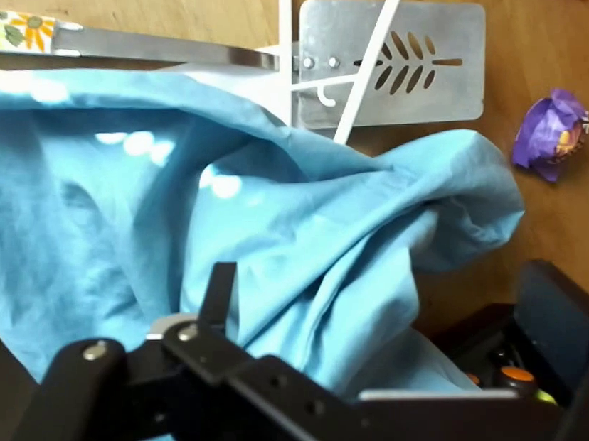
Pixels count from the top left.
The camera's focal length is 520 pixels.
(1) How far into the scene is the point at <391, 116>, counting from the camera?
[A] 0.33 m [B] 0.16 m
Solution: A
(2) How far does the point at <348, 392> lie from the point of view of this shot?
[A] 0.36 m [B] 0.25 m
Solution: B
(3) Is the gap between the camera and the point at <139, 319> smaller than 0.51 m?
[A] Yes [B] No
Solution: A
